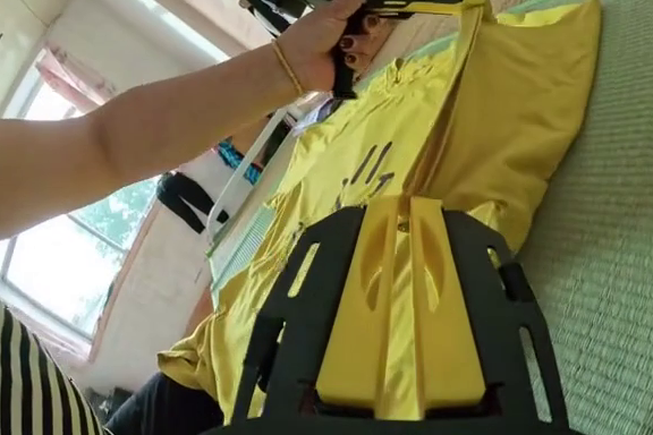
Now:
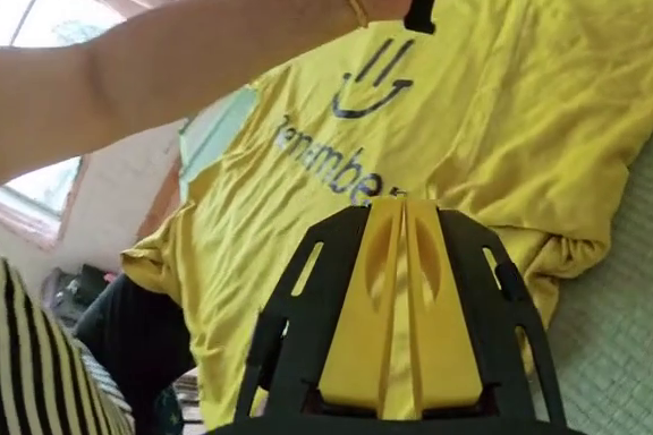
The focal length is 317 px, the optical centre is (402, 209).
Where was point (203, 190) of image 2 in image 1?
[233, 296]
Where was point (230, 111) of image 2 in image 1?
[253, 229]
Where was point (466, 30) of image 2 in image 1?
[429, 123]
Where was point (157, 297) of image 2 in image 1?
[192, 392]
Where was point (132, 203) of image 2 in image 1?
[163, 330]
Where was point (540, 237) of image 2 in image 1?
hidden
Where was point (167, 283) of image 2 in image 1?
[202, 378]
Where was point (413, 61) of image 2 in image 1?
[392, 159]
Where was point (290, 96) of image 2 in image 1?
[302, 207]
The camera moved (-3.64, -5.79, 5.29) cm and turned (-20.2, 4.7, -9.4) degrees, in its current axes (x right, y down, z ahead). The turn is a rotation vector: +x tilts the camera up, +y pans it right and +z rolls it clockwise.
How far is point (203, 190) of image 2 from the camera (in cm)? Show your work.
Match in image 1: (233, 296)
Lens distortion: too large to triangulate
Estimated depth ~ 53.7 cm
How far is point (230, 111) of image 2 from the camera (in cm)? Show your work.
Match in image 1: (253, 229)
Lens distortion: too large to triangulate
Estimated depth ~ 71.0 cm
